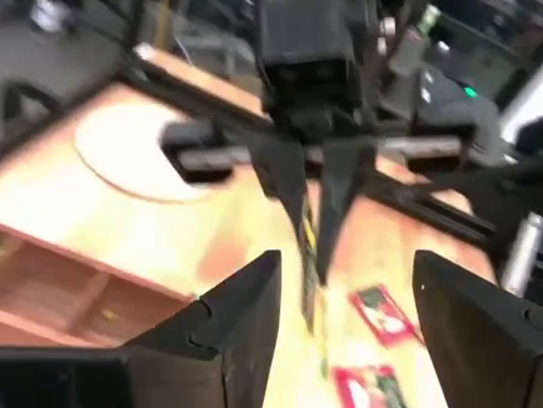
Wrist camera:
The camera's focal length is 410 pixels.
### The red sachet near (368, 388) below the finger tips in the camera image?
yes

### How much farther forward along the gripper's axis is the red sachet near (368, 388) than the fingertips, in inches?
around 9 inches

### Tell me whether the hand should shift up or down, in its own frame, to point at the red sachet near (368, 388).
down

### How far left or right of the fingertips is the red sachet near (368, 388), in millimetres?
62 millimetres to the right

